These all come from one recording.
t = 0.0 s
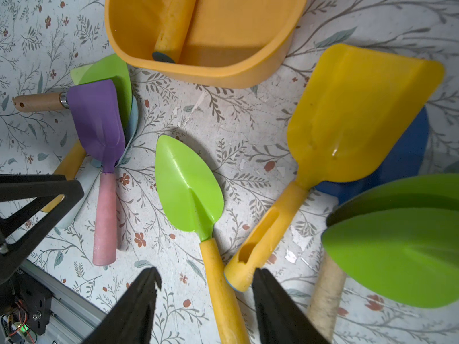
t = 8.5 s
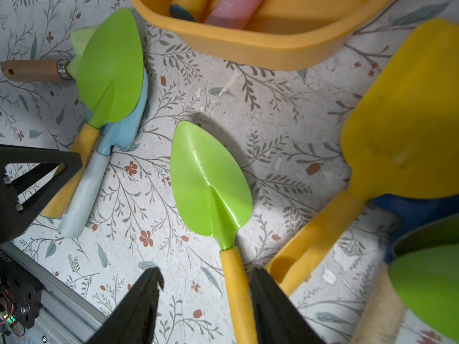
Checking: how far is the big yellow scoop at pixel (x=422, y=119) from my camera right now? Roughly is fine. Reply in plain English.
The z-distance from the camera to the big yellow scoop at pixel (x=422, y=119) is 14 cm.
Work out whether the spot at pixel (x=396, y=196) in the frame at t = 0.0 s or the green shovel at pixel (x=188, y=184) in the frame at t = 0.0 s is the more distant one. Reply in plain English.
Between the spot at pixel (x=396, y=196) in the frame at t = 0.0 s and the green shovel at pixel (x=188, y=184) in the frame at t = 0.0 s, the one lying at greater depth is the green shovel at pixel (x=188, y=184) in the frame at t = 0.0 s.
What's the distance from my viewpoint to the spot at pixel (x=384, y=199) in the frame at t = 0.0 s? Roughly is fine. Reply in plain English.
From where the picture was taken, the spot at pixel (x=384, y=199) in the frame at t = 0.0 s is about 14 cm away.
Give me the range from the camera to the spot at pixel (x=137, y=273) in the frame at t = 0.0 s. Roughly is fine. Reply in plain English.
By my estimate, the spot at pixel (x=137, y=273) in the frame at t = 0.0 s is 24 cm from the camera.
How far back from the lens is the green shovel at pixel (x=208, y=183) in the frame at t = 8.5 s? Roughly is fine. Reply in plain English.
The picture puts the green shovel at pixel (x=208, y=183) in the frame at t = 8.5 s at a depth of 18 cm.
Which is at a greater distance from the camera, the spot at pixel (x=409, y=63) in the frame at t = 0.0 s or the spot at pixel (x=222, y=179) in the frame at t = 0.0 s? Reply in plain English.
Of the spot at pixel (x=409, y=63) in the frame at t = 0.0 s and the spot at pixel (x=222, y=179) in the frame at t = 0.0 s, the camera is farther from the spot at pixel (x=222, y=179) in the frame at t = 0.0 s.
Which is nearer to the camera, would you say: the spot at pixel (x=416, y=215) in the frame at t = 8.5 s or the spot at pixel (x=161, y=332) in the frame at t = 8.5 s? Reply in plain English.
From the camera's viewpoint, the closer of the spot at pixel (x=416, y=215) in the frame at t = 8.5 s and the spot at pixel (x=161, y=332) in the frame at t = 8.5 s is the spot at pixel (x=416, y=215) in the frame at t = 8.5 s.
